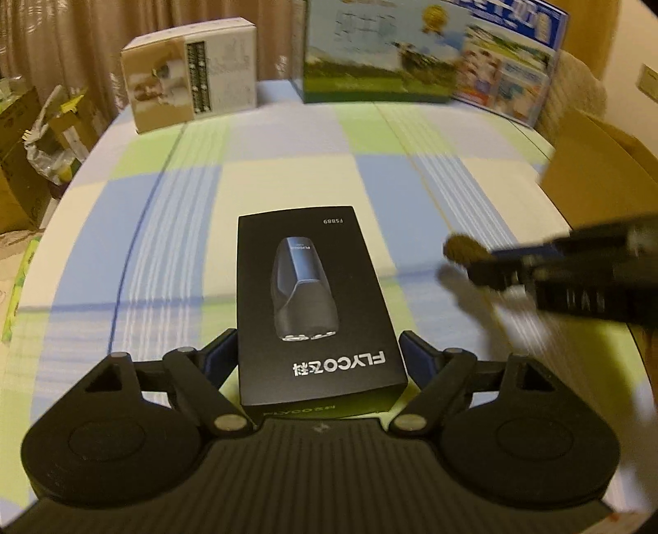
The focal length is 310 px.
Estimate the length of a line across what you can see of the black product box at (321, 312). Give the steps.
Actual size ~ 6.8 cm
Opposite edges: (237, 318), (386, 308)
Apparent size = sqrt((386 - 237)**2 + (318 - 308)**2) = 149 px
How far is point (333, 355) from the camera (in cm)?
12.3
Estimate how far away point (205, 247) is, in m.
0.236
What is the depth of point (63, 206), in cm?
26.0
